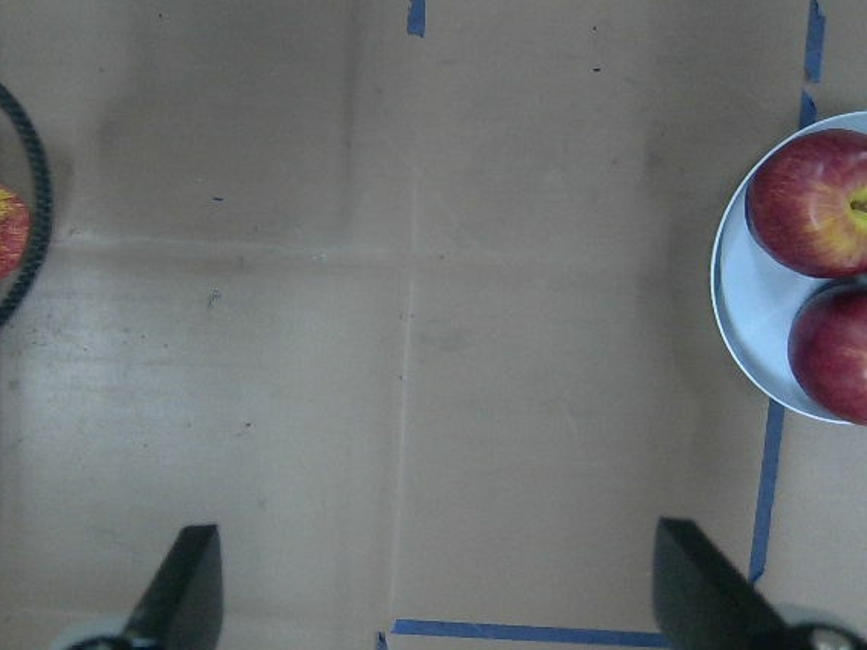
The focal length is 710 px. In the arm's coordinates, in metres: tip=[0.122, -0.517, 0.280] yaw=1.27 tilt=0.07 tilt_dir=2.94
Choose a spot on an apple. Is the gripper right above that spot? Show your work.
Apple: pixel (808, 191)
Spot straight below the gripper: (408, 363)
Offset right in the image ~ 0.199 m
Offset up in the image ~ 0.093 m
Image right, in the arm's axes = (cos(yaw), sin(yaw)) = (cos(1.27), sin(1.27)) = (0.296, 0.955)
Image up, in the arm's axes = (-sin(yaw), cos(yaw)) = (-0.955, 0.296)
Move = offset right * image right + offset up * image up = 0.199 * (0.296, 0.955) + 0.093 * (-0.955, 0.296) = (-0.030, 0.218) m
New position = tip + move = (0.122, -0.517) + (-0.030, 0.218) = (0.092, -0.299) m
Length of the move = sqrt((-0.030)**2 + 0.218**2) = 0.220 m
Lined up (within 0.02 m)? 0.220 >= 0.02, so no
